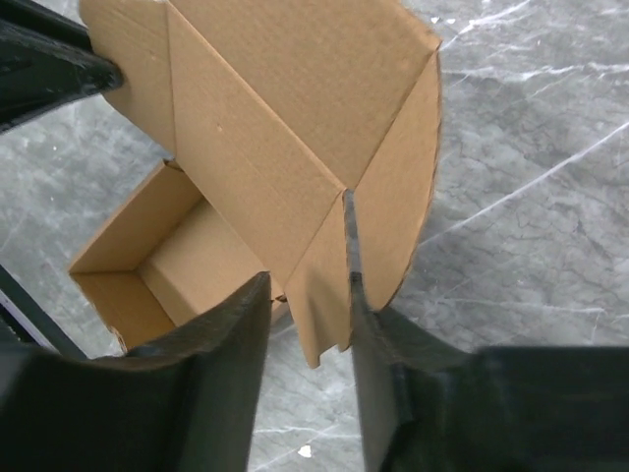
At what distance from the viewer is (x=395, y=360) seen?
0.067 meters

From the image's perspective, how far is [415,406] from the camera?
0.051 metres

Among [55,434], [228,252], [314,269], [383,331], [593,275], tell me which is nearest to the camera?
[55,434]

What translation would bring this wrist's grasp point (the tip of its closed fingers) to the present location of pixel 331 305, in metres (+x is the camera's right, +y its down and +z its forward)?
(0.009, 0.011, 0.011)

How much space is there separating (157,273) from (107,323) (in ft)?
0.199

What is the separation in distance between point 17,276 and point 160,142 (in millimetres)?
236

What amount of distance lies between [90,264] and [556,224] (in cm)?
29.8

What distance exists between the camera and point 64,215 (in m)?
0.329

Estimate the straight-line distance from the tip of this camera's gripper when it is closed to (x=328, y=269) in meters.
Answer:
0.010

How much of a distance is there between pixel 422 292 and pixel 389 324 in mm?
166

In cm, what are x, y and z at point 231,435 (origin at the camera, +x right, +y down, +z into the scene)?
(-2.1, 4.6, 8.7)

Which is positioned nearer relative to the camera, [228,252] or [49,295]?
[228,252]

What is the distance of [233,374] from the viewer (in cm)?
8.9

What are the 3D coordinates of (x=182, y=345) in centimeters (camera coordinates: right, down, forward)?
(-2.8, 2.3, 7.8)

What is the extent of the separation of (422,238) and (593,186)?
0.341ft

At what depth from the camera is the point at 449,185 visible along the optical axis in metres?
0.249

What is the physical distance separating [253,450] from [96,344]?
0.510ft

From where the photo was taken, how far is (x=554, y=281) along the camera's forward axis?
23.0 centimetres

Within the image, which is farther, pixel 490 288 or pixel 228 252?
pixel 228 252

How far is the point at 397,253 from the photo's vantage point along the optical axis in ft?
0.359

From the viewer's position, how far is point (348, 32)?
0.096 meters

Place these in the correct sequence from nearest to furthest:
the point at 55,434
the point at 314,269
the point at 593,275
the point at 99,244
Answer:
the point at 55,434, the point at 314,269, the point at 593,275, the point at 99,244

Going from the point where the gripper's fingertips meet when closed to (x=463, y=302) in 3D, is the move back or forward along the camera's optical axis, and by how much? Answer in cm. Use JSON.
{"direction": "forward", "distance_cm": 9.4}

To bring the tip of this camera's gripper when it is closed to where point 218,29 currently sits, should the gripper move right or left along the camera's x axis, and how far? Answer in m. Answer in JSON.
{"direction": "left", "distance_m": 0.030}

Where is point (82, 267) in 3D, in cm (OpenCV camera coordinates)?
(-15.8, 2.2, 25.3)

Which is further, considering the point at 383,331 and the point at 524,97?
the point at 524,97

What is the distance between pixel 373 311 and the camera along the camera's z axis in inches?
4.01
